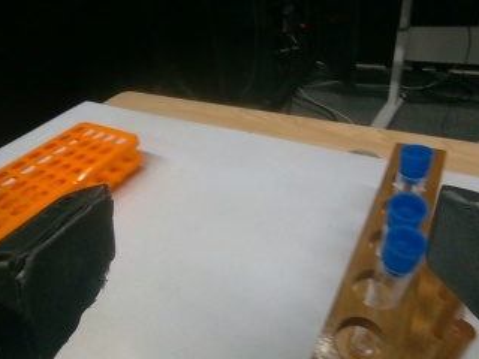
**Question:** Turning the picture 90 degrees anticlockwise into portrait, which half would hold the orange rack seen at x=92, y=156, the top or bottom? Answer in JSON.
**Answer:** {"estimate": "bottom"}

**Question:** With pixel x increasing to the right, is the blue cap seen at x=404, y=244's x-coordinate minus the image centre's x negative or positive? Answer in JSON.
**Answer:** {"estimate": "positive"}

